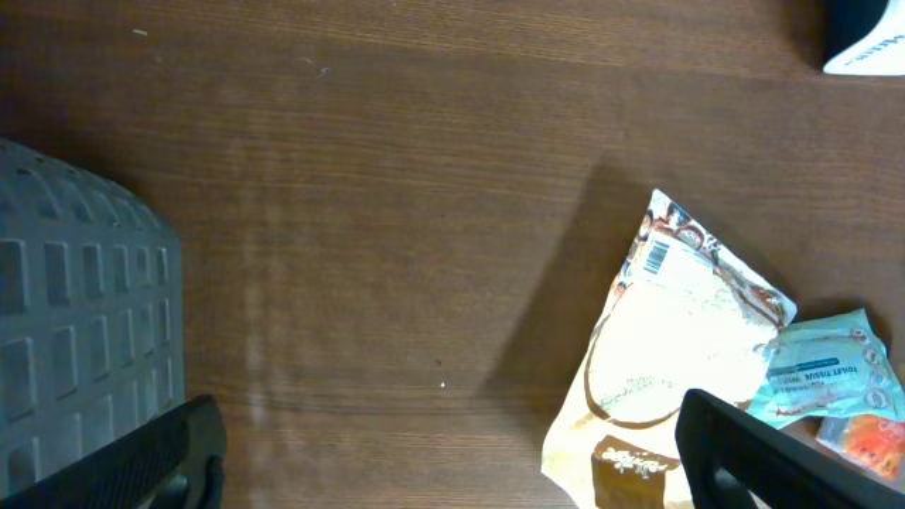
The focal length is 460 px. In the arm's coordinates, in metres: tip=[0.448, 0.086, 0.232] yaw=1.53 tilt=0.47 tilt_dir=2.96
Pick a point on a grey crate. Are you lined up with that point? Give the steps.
Grey crate: pixel (92, 379)
Going straight down, the gripper lands at: (430, 303)
Gap right in the image ≈ -0.158 m
Gap up in the image ≈ -0.023 m
Image right, in the arm's axes = (cos(yaw), sin(yaw)) = (cos(1.53), sin(1.53)) = (0.041, 0.999)
Image up, in the arm's axes = (-sin(yaw), cos(yaw)) = (-0.999, 0.041)
Move = gap right · image right + gap up · image up = -0.158 · (0.041, 0.999) + (-0.023) · (-0.999, 0.041) = (0.016, -0.159) m
Target = tip + move = (0.448, 0.086) + (0.016, -0.159) = (0.464, -0.073) m
Length of the move = √(0.016² + (-0.159)²) = 0.160 m
Lined up (within 0.02 m)? 0.160 ≥ 0.02, so no
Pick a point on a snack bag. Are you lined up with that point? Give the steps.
Snack bag: pixel (696, 316)
Going straight down, the gripper lands at: (430, 303)
Gap right in the image ≈ 0.182 m
Gap up in the image ≈ -0.005 m
Image right, in the arm's axes = (cos(yaw), sin(yaw)) = (cos(1.53), sin(1.53)) = (0.041, 0.999)
Image up, in the arm's axes = (-sin(yaw), cos(yaw)) = (-0.999, 0.041)
Move = gap right · image right + gap up · image up = 0.182 · (0.041, 0.999) + (-0.005) · (-0.999, 0.041) = (0.012, 0.182) m
Target = tip + move = (0.448, 0.086) + (0.012, 0.182) = (0.460, 0.268) m
Length of the move = √(0.012² + 0.182²) = 0.182 m
Lined up (within 0.02 m)? 0.182 ≥ 0.02, so no
